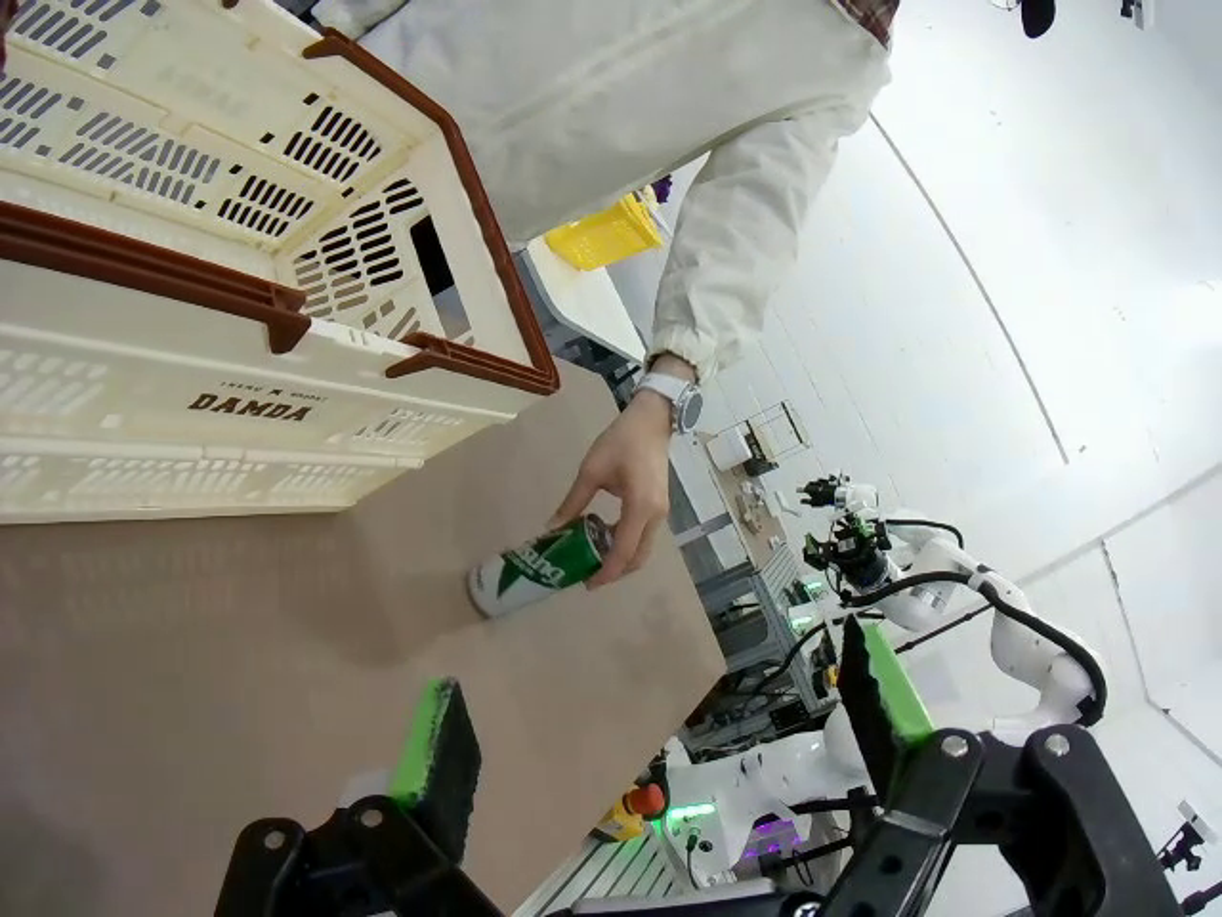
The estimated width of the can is 51 millimeters.
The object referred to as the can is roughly 140 millimeters long.
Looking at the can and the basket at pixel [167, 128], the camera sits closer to the basket.
